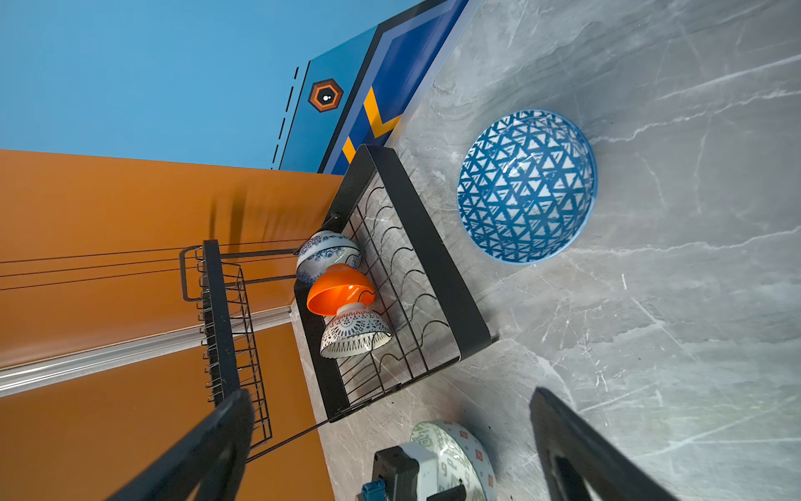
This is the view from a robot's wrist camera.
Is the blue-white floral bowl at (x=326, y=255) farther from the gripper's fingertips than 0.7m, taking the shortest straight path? no
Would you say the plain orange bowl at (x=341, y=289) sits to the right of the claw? no
